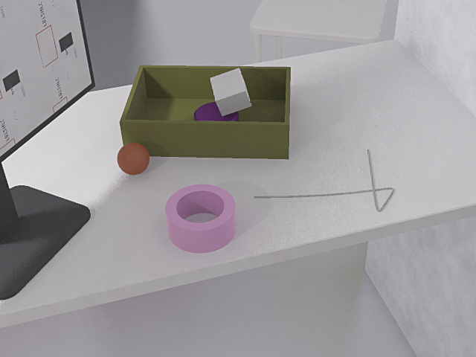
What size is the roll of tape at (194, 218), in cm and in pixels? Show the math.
Physical size ≈ 10.5 cm
Edge pixels: (167, 220), (235, 217)
Size in pixels = sqrt((235 - 167)^2 + (220 - 217)^2) = 68 px
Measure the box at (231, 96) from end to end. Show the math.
Physical size ≈ 7.6 cm
Edge pixels: (223, 73), (236, 111)
Size in pixels = sqrt((236 - 223)^2 + (111 - 73)^2) = 40 px
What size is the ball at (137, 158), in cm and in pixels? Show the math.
Physical size ≈ 5.5 cm
Edge pixels: (117, 158), (149, 158)
Size in pixels = 149 - 117 = 32 px
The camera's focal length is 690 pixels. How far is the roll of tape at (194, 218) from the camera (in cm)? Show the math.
Depth = focal length * physical size / size in pixels = 690 * 10.5 / 68 = 106.5 cm
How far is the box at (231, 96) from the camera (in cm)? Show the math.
Depth = focal length * physical size / size in pixels = 690 * 7.6 / 40 = 131.1 cm
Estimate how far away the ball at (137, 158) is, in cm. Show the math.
Depth = focal length * physical size / size in pixels = 690 * 5.5 / 32 = 118.6 cm
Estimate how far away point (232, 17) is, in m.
3.42
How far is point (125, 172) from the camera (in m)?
1.20
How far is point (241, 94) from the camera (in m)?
1.26
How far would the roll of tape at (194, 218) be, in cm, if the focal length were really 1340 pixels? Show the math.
Depth = focal length * physical size / size in pixels = 1340 * 10.5 / 68 = 206.9 cm
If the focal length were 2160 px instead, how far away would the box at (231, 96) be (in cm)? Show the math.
Depth = focal length * physical size / size in pixels = 2160 * 7.6 / 40 = 410.4 cm
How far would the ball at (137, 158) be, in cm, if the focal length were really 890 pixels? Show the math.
Depth = focal length * physical size / size in pixels = 890 * 5.5 / 32 = 153.0 cm
